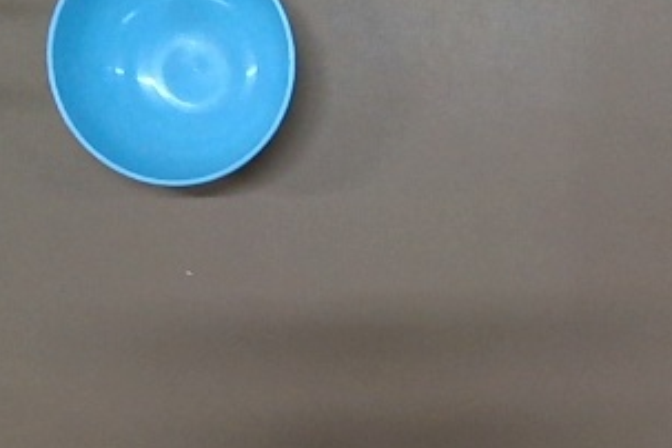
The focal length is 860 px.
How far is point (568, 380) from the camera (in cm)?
54.1
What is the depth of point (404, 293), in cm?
53.3
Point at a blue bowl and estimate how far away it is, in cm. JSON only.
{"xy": [169, 32], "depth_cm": 49.7}
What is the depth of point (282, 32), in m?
0.47
